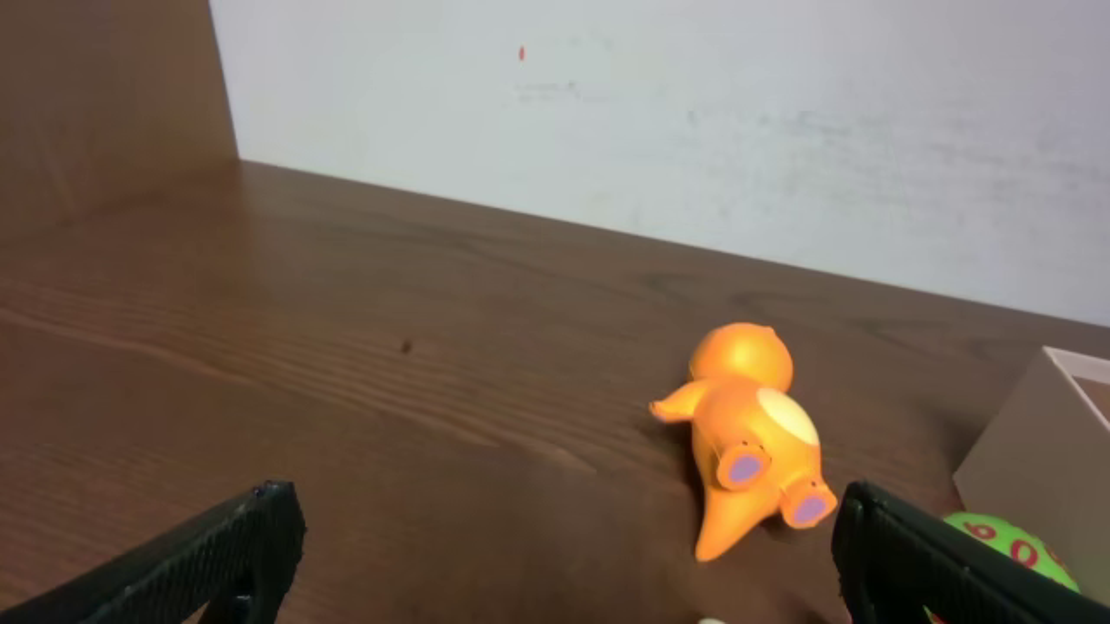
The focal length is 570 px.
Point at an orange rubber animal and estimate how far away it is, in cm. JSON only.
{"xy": [757, 448], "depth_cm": 26.0}
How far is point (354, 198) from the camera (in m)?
0.636
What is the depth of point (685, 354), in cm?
44.3
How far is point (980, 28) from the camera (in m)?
0.468
